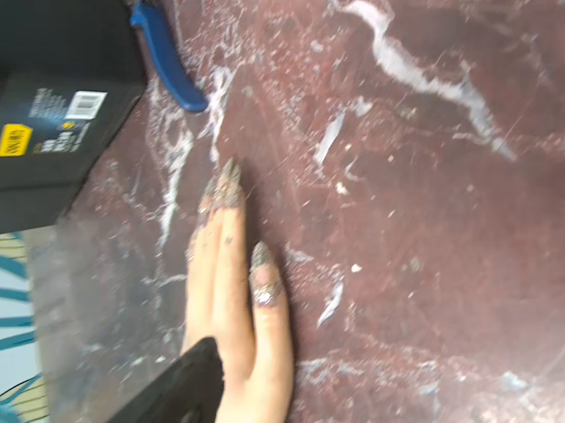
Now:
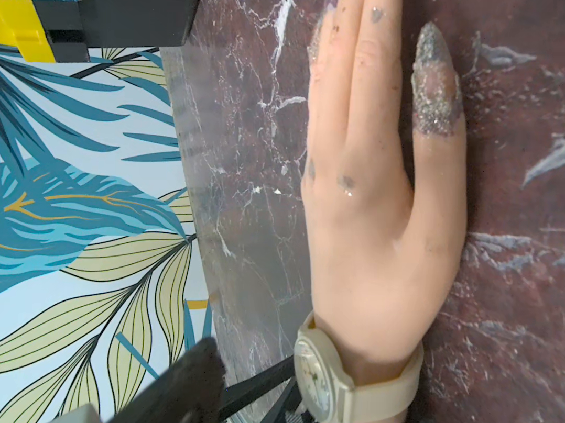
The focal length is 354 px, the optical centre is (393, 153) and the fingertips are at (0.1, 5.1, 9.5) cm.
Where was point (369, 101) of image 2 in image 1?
[226, 292]
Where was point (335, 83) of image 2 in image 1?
[204, 280]
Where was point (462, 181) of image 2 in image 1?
[286, 331]
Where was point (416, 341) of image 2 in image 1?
out of view
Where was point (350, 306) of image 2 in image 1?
out of view
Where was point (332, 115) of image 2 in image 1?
[202, 301]
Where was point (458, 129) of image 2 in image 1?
[280, 300]
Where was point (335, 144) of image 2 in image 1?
[205, 321]
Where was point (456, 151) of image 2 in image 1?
[280, 314]
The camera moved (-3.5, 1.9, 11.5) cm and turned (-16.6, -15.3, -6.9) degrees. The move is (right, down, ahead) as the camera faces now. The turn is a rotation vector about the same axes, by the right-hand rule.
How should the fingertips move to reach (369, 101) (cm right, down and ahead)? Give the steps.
Same point in image 1: (226, 292)
Lens distortion: small, but non-square pixels can throw off triangulation
Estimated depth ~ 12.5 cm
Right of the camera = (x - centre x) * depth / focal length = (369 - 393) * 12.5 / 354 = -0.8 cm
Down from the camera = (y - centre y) * depth / focal length = (101 - 153) * 12.5 / 354 = -1.8 cm
Offset = (right, down, depth) - fingertips = (-0.8, -1.8, 12.5) - (0.1, 5.1, 9.5) = (-0.9, -6.9, 3.0) cm
Would the fingertips close on that exact spot? no
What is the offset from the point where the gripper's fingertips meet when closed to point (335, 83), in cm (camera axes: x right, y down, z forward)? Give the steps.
Same point in image 1: (204, 280)
Lens distortion: small, but non-square pixels can throw off triangulation
Estimated depth ~ 13.6 cm
Right of the camera ~ -2.2 cm
Down from the camera ~ -2.5 cm
Offset = (right, down, depth) - fingertips = (-2.2, -2.5, 13.6) - (0.1, 5.1, 9.5) = (-2.3, -7.6, 4.1) cm
Would the fingertips close on that exact spot? no
